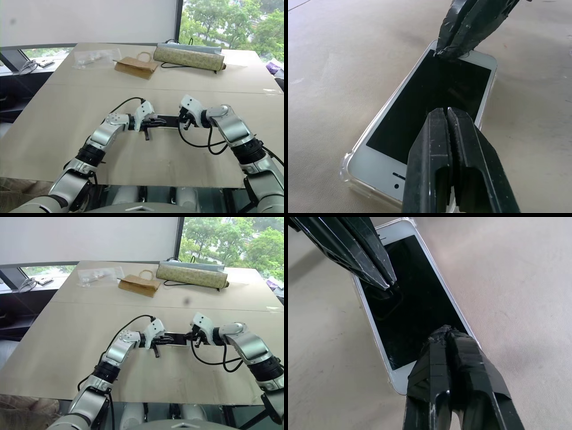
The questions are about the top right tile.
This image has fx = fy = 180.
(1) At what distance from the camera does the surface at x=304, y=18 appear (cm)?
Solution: 17.2 centimeters
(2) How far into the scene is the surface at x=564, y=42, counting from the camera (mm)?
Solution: 181 millimeters
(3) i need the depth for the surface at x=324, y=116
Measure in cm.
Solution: 11.1 centimeters
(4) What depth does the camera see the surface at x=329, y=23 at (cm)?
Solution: 17.1 centimeters
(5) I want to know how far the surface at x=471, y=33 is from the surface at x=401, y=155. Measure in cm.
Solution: 8.3 centimeters
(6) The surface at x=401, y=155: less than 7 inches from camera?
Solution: yes
